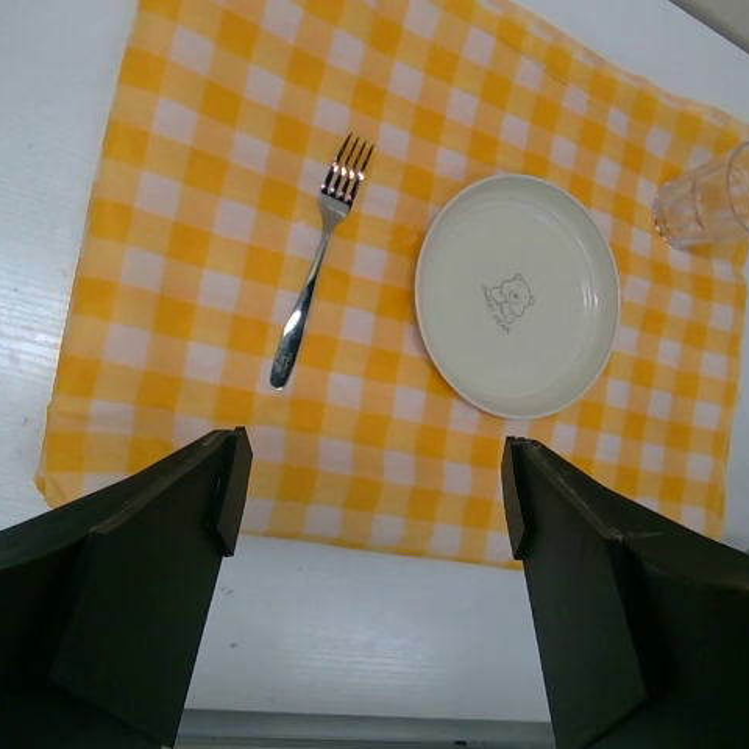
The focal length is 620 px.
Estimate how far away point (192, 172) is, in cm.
41.1
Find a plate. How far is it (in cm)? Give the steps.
Pixel: (515, 284)
Opposite edges: (518, 175), (518, 417)
Apparent span = 417 − 175 = 242 px
Real span ≈ 19.8 cm
Distance from the camera = focal length × real span / apparent span = 620 × 19.8 / 242 = 50.7 cm
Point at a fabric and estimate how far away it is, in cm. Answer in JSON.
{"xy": [242, 97], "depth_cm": 42.4}
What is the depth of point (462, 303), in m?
0.495
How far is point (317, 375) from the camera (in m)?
0.450
